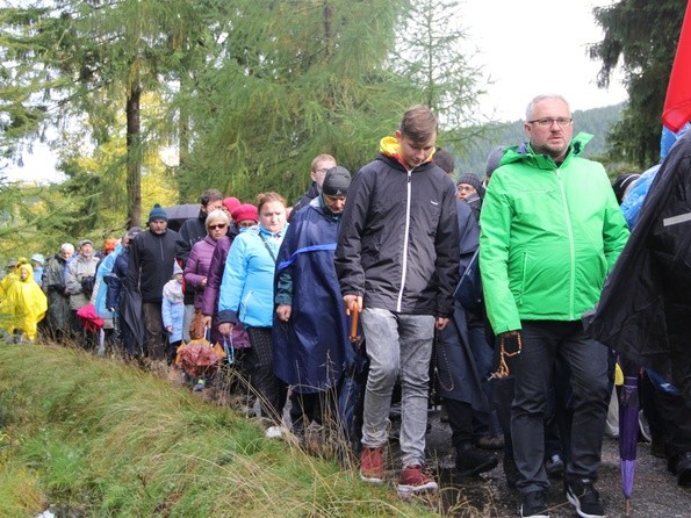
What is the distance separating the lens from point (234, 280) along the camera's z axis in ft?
23.7

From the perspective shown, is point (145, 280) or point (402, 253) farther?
point (145, 280)

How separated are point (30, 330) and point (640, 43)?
40.4 ft

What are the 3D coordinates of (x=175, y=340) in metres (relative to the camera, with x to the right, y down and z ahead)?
(-2.05, 0.99, 11.07)

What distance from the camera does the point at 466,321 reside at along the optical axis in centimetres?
638

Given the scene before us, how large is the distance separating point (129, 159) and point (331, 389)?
54.9 ft

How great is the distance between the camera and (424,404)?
5376 mm

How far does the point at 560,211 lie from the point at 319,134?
10060mm

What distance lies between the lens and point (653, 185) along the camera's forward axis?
10.4ft

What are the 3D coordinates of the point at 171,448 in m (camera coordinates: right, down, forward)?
(-1.09, 1.18, 5.72)

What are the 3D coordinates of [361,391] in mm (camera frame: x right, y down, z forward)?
(117, 960, 6617)

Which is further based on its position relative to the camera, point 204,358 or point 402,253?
point 204,358

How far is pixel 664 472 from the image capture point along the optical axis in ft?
19.2

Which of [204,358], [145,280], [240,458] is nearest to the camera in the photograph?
[240,458]

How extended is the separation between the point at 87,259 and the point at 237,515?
503 inches

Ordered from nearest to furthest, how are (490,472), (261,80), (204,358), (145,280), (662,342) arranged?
(662,342)
(490,472)
(204,358)
(145,280)
(261,80)

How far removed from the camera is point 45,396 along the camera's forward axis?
352 inches

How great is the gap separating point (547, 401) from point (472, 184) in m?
3.54

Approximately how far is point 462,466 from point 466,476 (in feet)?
0.23

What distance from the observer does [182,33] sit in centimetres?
2248

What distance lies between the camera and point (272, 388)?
23.6 ft

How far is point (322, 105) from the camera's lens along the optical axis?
14846 mm

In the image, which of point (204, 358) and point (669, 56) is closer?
point (204, 358)
